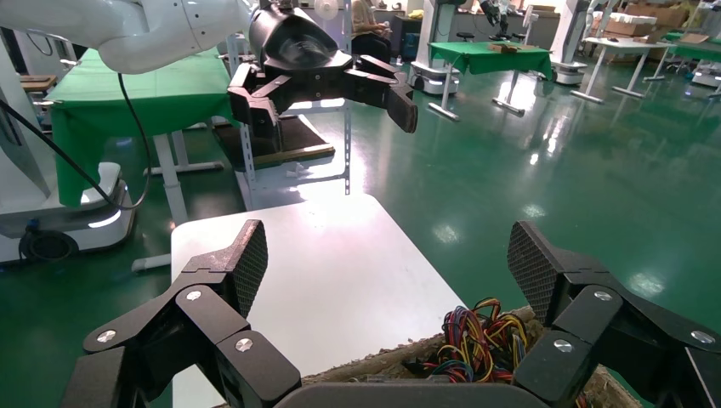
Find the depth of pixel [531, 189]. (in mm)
around 2499mm

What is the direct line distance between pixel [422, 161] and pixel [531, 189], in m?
around 0.794m

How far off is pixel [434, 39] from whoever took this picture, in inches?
around 180.7in

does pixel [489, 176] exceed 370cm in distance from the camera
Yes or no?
no

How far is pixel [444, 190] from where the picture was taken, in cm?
around 247.9cm

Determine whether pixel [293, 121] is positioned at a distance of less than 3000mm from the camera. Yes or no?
yes

